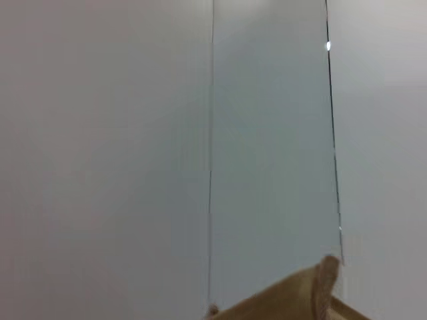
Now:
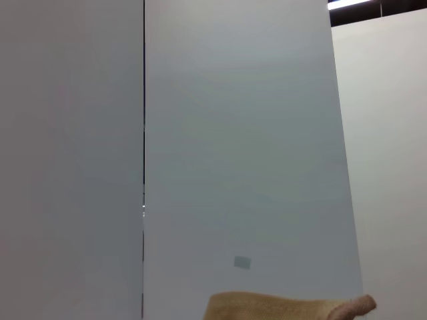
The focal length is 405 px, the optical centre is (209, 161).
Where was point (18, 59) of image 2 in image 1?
[241, 100]
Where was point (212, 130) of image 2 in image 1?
[408, 145]
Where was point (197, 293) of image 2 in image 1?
[401, 308]
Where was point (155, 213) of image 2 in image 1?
[350, 227]
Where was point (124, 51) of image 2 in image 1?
[314, 77]
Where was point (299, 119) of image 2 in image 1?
out of view
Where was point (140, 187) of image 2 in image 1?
[334, 202]
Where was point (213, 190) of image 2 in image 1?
[413, 206]
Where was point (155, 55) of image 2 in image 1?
[341, 75]
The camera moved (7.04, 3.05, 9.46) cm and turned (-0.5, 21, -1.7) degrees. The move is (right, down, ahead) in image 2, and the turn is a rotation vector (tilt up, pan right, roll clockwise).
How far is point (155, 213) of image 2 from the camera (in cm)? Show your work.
Same point in image 1: (350, 227)
Lens distortion: small
Without the rotation = (350, 227) rotated by (0.5, -21, 1.7) degrees = (194, 222)
Shift in x = 194 - 155 = 39 px
Pixels from centre = 194 - 209 = -15 px
Depth = (focal length * move right - pixels from centre * move ahead) / shift = (405 * 7.04 - (-15) * 9.46) / 39 = (2851.2 - (-141.9)) / 39 = 2993.1 / 39 = 76.7 cm
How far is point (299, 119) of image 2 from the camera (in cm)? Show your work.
Same point in image 1: out of view, so can't triangulate
Depth by eye: about 75.9 cm
